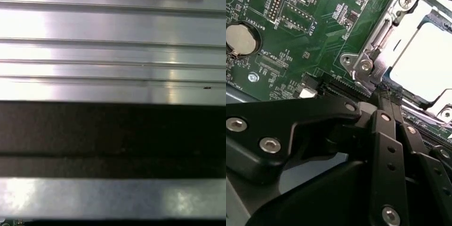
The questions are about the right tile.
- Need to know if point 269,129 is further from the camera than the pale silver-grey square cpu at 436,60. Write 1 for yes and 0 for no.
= 0
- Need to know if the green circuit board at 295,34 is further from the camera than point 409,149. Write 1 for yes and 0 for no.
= 1
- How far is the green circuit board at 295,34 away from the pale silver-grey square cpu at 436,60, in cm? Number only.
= 9.4
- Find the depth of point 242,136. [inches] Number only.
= 2.9
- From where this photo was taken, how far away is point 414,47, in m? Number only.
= 0.145
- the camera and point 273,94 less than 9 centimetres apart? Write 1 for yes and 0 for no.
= 0
